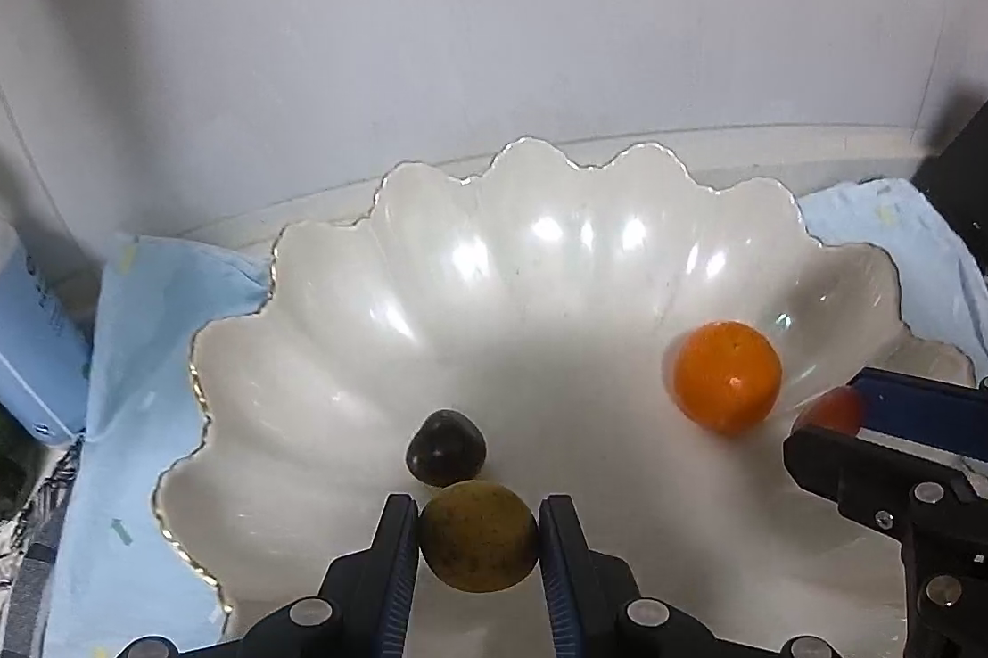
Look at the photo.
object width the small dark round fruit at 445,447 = 2.8cm
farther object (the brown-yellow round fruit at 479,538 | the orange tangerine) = the orange tangerine
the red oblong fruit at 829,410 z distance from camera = 12.8cm
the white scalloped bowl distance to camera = 22.0cm
